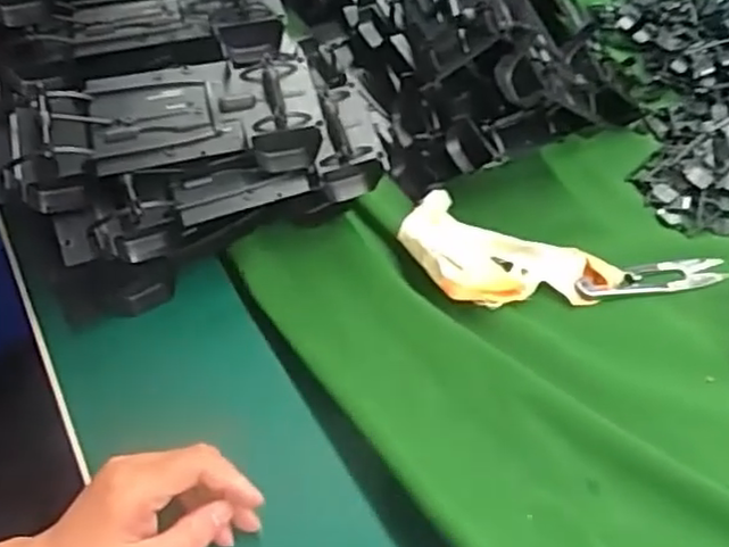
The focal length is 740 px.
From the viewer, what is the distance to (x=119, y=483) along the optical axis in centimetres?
35.1

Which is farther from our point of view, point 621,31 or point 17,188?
point 621,31

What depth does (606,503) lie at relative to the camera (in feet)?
1.283

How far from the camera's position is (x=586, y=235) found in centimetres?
48.9

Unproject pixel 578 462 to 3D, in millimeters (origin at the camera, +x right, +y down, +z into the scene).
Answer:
(118, 104, 402)

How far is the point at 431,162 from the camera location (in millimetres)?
510

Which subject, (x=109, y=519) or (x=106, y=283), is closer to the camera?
(x=109, y=519)

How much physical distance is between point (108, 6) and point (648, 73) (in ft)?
1.294

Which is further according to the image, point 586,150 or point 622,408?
point 586,150

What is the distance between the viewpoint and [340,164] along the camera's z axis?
0.460 metres

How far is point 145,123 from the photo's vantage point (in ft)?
1.416

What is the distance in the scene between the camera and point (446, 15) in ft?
1.572

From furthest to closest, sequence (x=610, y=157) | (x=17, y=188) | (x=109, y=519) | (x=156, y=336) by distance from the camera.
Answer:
(x=610, y=157) → (x=156, y=336) → (x=17, y=188) → (x=109, y=519)

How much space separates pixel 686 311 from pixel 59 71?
1.352ft

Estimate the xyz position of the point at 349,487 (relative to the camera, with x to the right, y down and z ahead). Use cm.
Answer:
(-0.8, 11.4, 39.4)

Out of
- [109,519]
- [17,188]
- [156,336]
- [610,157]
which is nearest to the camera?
[109,519]

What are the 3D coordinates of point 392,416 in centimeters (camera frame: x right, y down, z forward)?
(1.6, 7.9, 40.7)

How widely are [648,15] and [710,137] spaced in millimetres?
132

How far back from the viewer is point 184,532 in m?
0.358

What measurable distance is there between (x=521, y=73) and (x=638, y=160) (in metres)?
0.127

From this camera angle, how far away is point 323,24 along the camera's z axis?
618 millimetres

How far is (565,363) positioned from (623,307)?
61mm

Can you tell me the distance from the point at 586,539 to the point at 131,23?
0.403 meters
